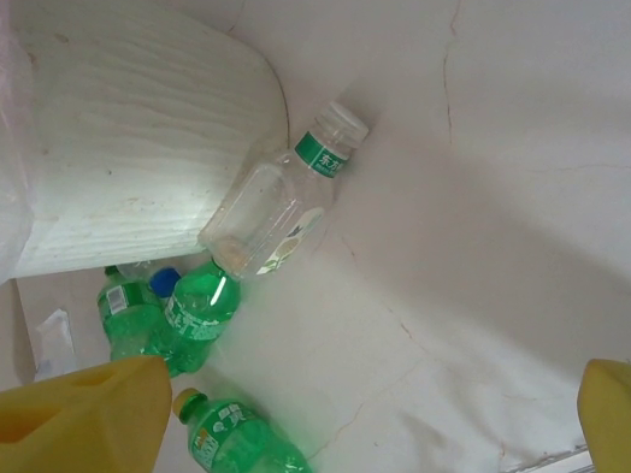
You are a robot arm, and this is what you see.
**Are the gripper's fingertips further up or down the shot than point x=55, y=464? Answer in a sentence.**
The gripper's fingertips are further up in the shot.

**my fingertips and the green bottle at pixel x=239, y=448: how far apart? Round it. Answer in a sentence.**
Measured at the fingertips, my distance to the green bottle at pixel x=239, y=448 is 14 inches.

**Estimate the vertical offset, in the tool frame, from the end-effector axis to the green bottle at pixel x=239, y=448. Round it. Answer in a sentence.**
The up/down move of the end effector in its own frame that lines it up with the green bottle at pixel x=239, y=448 is 11 inches down.

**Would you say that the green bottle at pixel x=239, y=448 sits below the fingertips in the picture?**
Yes.

